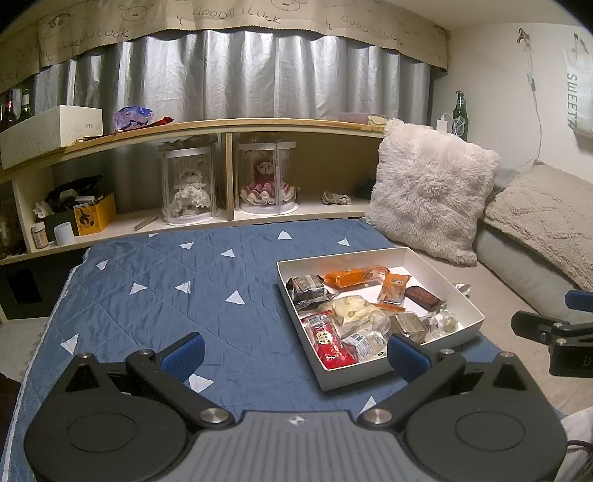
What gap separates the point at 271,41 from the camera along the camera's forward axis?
0.77 meters

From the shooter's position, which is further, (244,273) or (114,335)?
(244,273)

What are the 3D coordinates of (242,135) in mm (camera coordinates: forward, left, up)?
(738, 154, 400)

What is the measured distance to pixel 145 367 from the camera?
0.08 metres

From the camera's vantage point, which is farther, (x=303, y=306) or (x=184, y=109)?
(x=184, y=109)

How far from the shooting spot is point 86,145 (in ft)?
1.71

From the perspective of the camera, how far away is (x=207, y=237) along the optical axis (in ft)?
2.23

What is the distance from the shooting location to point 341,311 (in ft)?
1.50

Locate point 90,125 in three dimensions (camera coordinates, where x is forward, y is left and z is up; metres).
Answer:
(0.611, 0.653, 0.462)

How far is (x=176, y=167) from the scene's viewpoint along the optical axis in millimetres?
696

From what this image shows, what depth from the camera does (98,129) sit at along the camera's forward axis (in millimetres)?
675

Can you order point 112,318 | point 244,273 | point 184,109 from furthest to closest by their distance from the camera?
point 184,109 > point 244,273 > point 112,318

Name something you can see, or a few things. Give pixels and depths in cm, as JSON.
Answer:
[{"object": "blue quilt", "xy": [167, 297], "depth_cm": 48.2}, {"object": "shelf", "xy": [222, 130], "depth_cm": 63.4}, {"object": "brown bar", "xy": [424, 297], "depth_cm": 51.4}, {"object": "dark foil pack", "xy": [308, 287], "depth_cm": 49.6}, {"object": "white shallow box", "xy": [467, 305], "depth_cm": 45.0}, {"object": "orange pack", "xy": [348, 278], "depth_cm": 54.5}]

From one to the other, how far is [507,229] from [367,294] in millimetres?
466

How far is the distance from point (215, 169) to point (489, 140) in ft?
3.64

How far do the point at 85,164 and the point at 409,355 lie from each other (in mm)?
1159

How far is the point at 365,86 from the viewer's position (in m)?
0.96

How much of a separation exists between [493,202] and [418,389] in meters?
0.82
